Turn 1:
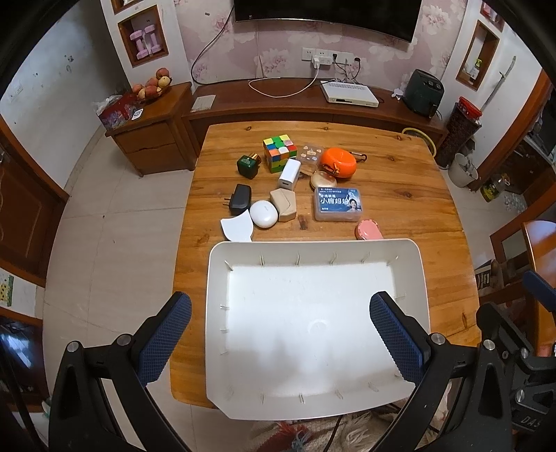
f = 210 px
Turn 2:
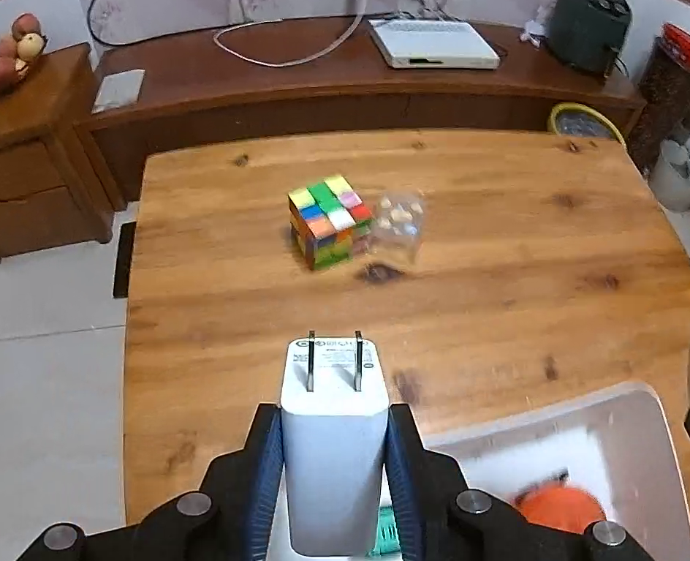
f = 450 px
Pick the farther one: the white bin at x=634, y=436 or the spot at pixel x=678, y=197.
The spot at pixel x=678, y=197.

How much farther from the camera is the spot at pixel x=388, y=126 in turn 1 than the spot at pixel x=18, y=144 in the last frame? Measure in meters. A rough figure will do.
0.25 m.

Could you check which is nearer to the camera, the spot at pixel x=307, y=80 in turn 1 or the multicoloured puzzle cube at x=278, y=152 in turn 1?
The multicoloured puzzle cube at x=278, y=152 in turn 1.

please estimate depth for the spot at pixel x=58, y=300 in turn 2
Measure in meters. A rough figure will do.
Approximately 1.08 m.

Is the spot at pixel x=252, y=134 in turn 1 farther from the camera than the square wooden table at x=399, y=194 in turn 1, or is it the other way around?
The spot at pixel x=252, y=134 in turn 1.

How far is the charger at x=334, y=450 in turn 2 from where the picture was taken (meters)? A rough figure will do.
Approximately 0.10 m.

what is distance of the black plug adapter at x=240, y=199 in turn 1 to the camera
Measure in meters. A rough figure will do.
Approximately 0.38 m.

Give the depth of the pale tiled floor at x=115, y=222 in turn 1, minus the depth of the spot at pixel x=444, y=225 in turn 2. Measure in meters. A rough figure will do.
0.68 m.

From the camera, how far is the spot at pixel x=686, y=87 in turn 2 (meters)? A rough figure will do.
Approximately 1.07 m.

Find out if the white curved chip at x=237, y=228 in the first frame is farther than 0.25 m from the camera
Yes.

